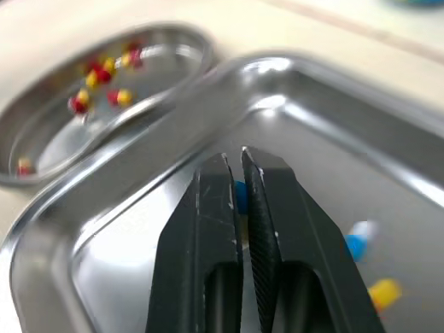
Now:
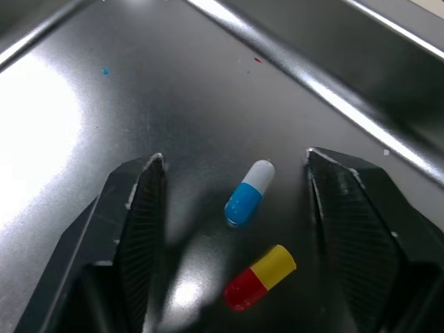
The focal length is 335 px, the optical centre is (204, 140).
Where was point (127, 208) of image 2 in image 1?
on the gripper
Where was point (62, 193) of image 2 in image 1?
hidden
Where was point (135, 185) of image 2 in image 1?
on the gripper
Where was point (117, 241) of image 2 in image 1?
on the gripper
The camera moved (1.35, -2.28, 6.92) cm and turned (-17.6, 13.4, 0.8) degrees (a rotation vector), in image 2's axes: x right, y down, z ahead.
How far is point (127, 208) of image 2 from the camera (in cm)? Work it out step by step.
In image 1: it moves with the camera, so can't triangulate
Estimated depth ≈ 6.8 cm
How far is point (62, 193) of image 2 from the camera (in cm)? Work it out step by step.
In image 1: hidden, so can't triangulate
Estimated depth ≈ 10.3 cm
